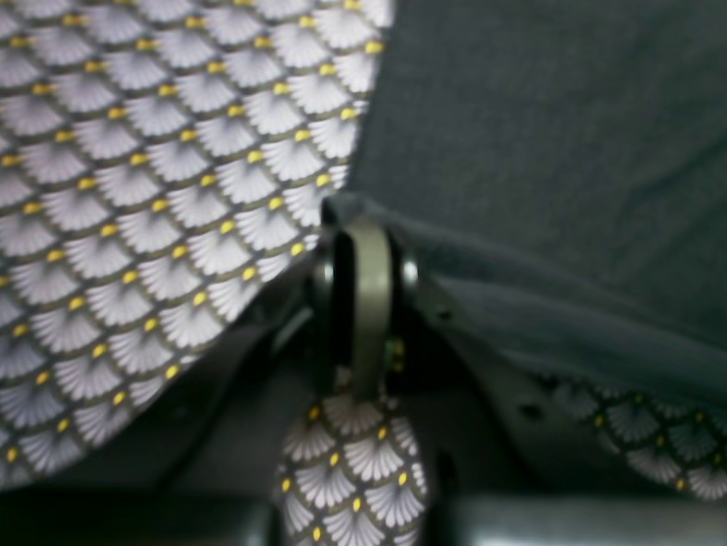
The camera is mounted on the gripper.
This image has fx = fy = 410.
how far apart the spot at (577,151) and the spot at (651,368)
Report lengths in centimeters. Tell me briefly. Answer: The real-world distance between the spot at (577,151) and the spot at (651,368) is approximately 12.9 cm.
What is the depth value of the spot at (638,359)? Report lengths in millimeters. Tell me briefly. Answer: From where the picture was taken, the spot at (638,359) is about 227 mm away.
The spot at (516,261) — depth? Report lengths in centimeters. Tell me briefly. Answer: The distance between the lens and the spot at (516,261) is 23.2 cm.
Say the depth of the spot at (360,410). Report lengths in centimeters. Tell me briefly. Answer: The spot at (360,410) appears at a camera distance of 22.2 cm.
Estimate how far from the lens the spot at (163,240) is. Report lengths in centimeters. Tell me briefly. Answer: The spot at (163,240) appears at a camera distance of 21.4 cm.
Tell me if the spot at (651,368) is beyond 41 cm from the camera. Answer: No
